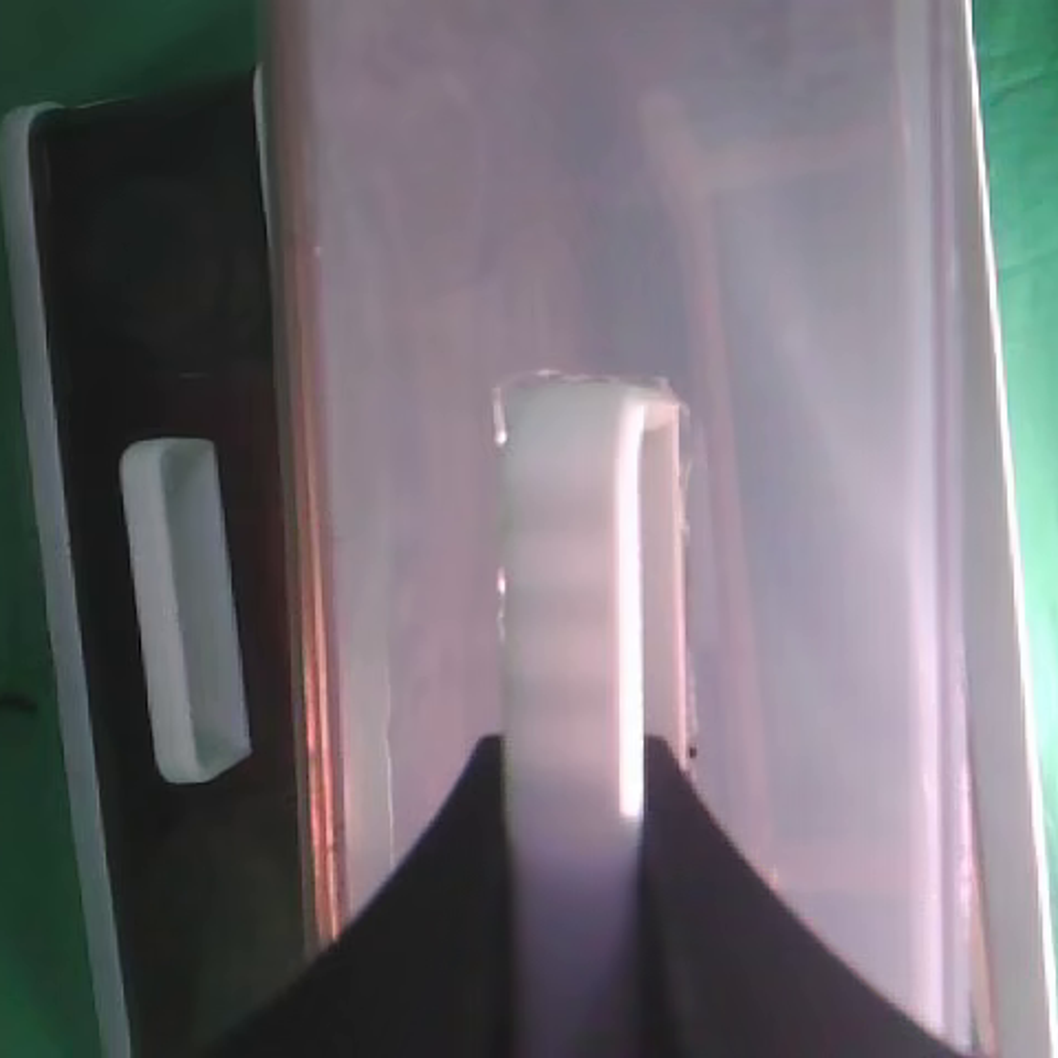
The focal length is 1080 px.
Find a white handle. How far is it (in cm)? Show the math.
Pixel: (173, 472)
Opposite edges: (165, 440), (207, 782)
Apparent size = sqrt((207 - 165)^2 + (782 - 440)^2) = 345 px
Physical size ≈ 11.1 cm
Depth = focal length * physical size / apparent size = 1080 * 11.1 / 345 = 34.7 cm
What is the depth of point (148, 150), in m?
0.371
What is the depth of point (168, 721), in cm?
33.3
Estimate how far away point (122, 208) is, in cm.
37.4
